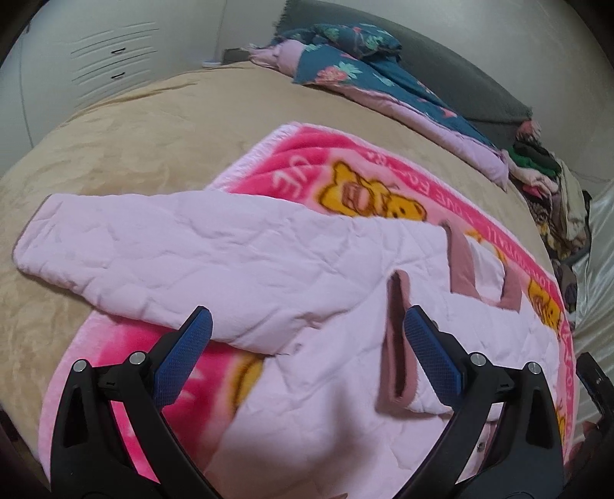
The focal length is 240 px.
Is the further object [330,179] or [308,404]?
[330,179]

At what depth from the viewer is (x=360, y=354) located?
19.0cm

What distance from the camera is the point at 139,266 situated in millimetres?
178

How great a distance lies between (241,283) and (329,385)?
114 millimetres

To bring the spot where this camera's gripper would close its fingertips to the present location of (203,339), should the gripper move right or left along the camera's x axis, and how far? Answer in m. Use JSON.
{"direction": "left", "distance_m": 0.048}

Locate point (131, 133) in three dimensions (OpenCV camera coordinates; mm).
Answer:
(-413, -262, 397)

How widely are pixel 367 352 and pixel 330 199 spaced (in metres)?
0.24

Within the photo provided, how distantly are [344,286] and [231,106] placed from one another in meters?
0.62

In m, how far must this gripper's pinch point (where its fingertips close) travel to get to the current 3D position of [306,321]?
0.07

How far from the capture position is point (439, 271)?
11.40 inches

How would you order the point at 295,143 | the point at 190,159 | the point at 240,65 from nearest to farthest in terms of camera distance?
the point at 190,159 < the point at 295,143 < the point at 240,65

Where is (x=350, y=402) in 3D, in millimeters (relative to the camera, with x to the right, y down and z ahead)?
(37, 133, 164)

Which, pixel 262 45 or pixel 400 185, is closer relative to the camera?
pixel 400 185

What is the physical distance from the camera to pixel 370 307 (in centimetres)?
22.4

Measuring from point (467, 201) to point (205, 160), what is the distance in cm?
66.9

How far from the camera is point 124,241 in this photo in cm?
19.9

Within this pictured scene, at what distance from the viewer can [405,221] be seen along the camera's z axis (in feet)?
1.10

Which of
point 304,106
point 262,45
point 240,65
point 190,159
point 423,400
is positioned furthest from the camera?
point 262,45

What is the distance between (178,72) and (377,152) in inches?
85.47

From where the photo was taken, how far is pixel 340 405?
16.1 centimetres

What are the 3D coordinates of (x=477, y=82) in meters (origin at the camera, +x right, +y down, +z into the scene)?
(1.316, -1.245, 1.120)

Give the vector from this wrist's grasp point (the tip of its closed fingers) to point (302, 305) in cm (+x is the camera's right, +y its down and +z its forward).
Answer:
(-0.4, 1.7, 6.5)

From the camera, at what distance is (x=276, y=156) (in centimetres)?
39.2

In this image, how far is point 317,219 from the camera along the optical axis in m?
0.28

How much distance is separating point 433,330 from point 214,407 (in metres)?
0.18

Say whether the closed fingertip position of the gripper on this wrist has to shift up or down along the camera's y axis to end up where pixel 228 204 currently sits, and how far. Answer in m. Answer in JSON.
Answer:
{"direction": "up", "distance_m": 0.081}
